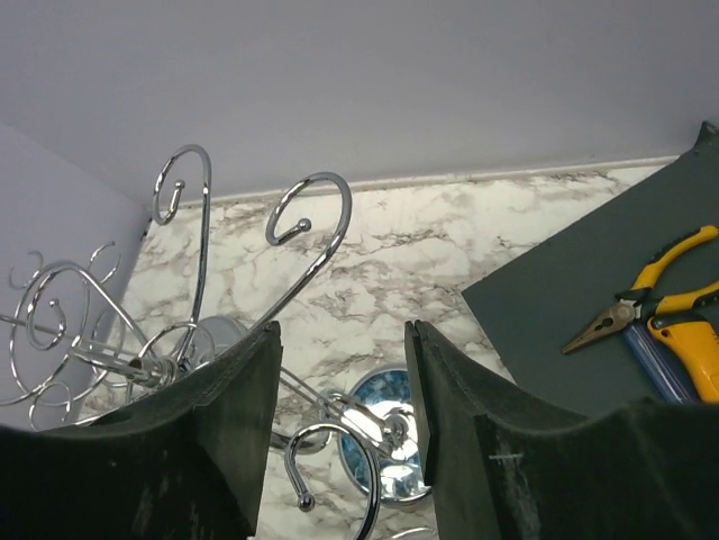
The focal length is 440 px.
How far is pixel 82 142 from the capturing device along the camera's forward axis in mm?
696

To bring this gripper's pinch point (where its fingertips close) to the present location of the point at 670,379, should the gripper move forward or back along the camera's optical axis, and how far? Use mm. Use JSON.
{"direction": "forward", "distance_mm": 189}

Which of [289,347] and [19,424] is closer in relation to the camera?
[289,347]

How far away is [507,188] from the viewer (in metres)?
0.531

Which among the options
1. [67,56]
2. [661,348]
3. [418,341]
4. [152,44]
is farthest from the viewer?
[67,56]

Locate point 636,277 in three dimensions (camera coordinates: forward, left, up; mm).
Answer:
(390, -244, -4)

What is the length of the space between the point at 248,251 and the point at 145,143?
0.226 meters

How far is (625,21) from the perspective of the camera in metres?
0.350

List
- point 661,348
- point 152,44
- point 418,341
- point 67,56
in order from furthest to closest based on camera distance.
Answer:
point 67,56
point 152,44
point 661,348
point 418,341

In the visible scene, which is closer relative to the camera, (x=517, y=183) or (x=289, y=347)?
(x=517, y=183)

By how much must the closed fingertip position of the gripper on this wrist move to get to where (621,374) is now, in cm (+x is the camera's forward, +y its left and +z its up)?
(21.9, -22.4, -6.5)

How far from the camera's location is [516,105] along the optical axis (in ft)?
1.494

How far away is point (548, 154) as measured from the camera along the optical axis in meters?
0.510

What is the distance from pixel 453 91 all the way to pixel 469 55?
0.158 ft

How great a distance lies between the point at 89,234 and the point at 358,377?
1.914 ft

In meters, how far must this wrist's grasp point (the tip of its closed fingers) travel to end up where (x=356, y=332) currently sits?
0.401

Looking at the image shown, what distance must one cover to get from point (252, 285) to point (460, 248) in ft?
1.020

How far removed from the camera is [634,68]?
15.20 inches

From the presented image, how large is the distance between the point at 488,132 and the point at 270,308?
0.366 meters

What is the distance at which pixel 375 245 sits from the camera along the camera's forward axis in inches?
22.99

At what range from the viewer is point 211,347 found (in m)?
0.600

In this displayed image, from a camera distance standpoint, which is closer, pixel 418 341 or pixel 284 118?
pixel 418 341

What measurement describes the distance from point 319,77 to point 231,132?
0.182 meters

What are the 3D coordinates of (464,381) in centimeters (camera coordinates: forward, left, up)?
(9.0, -2.1, -2.2)

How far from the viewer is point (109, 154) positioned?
0.715m

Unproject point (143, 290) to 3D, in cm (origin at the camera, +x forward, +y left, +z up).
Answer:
(76.3, 38.3, -3.0)

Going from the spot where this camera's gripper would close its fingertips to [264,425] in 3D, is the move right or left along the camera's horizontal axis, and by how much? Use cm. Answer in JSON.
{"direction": "left", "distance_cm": 2.1}
